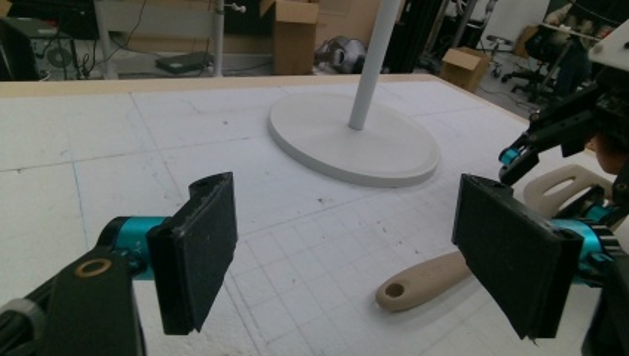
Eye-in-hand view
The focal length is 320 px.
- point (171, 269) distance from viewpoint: 6.6 cm
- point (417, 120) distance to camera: 48.1 cm
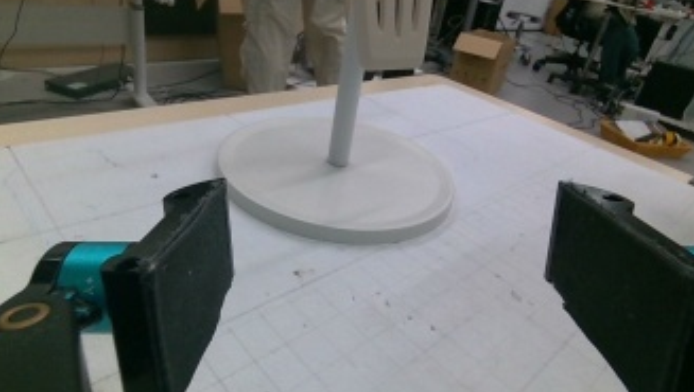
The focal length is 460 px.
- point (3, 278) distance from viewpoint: 25.0 cm
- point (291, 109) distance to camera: 53.7 cm
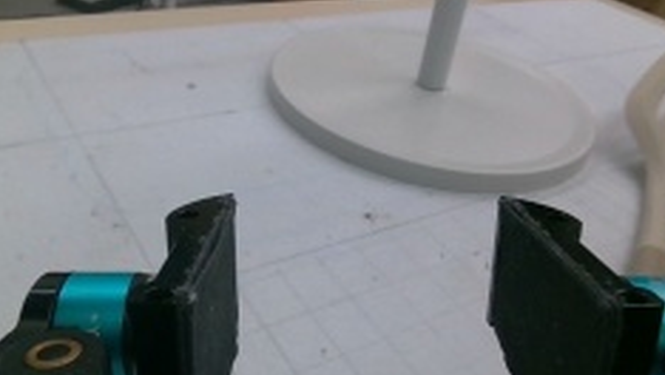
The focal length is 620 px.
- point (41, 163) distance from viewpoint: 29.1 cm
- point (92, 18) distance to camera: 44.9 cm
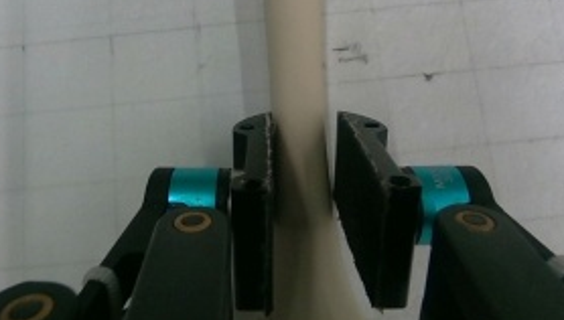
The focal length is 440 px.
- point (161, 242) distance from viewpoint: 6.2 cm
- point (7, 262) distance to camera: 10.8 cm
